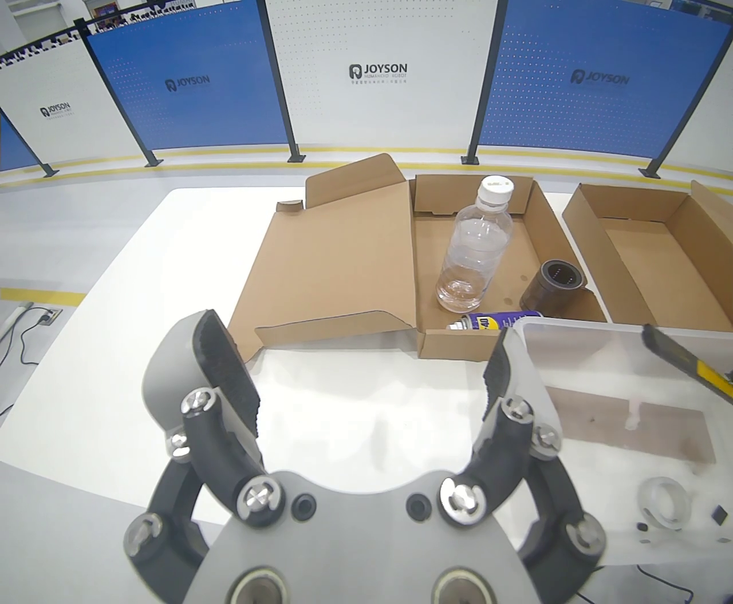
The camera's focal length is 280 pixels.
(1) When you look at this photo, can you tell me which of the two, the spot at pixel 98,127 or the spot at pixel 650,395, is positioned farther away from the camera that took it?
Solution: The spot at pixel 98,127.
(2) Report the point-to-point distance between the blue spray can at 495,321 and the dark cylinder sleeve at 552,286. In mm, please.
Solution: 81 millimeters.
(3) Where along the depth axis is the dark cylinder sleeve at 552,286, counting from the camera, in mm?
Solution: 325 millimeters.
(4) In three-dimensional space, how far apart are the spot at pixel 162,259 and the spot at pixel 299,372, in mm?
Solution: 374 millimeters.
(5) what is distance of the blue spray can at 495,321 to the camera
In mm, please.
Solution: 329 millimeters.
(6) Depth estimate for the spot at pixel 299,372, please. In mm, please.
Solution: 357 millimeters.
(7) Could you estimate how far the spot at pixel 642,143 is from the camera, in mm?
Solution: 1844 millimeters.
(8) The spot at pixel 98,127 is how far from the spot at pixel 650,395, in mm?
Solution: 3917 millimeters.
